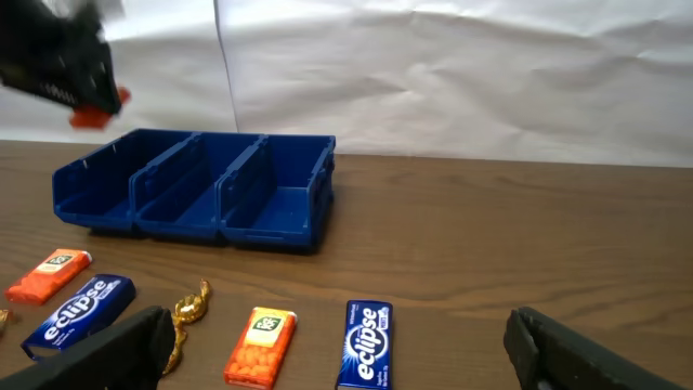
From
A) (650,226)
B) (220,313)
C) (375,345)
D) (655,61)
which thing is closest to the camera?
(375,345)

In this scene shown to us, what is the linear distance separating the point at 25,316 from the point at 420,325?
13.93 inches

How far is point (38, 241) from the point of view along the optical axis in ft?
1.375

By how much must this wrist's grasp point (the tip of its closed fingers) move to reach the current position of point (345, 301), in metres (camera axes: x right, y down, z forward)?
(0.001, 0.066, 0.231)

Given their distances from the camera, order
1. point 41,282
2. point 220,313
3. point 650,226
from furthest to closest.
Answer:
point 650,226 > point 41,282 > point 220,313

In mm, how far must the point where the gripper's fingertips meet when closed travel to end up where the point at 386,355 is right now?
177

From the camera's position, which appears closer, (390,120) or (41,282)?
(41,282)

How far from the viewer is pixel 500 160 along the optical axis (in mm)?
599

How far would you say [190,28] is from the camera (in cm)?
55.4

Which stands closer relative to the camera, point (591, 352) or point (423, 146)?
point (591, 352)

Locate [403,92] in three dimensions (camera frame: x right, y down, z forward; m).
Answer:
(0.093, -0.167, 0.561)

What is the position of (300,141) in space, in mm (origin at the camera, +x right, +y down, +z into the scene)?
(-59, -77, 480)

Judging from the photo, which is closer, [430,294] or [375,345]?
[375,345]

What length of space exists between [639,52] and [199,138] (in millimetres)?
627

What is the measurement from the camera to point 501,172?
559 mm

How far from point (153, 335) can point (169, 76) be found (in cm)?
62.1

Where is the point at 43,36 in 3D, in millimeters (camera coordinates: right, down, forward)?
(-259, -140, 304)

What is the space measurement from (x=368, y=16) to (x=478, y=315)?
426 mm

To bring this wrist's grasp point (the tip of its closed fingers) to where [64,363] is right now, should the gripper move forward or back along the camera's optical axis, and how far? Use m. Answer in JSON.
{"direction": "back", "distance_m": 0.037}

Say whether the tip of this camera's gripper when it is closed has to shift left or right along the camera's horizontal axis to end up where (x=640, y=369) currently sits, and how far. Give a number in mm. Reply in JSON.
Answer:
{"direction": "right", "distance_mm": 54}

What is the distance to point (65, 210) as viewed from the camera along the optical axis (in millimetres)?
402

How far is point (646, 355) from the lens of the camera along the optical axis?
10.87 inches

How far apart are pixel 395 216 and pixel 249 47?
35.3 cm

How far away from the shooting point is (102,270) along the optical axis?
14.67 inches

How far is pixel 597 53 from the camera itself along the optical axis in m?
0.503

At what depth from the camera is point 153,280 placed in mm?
358

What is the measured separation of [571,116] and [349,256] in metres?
0.430
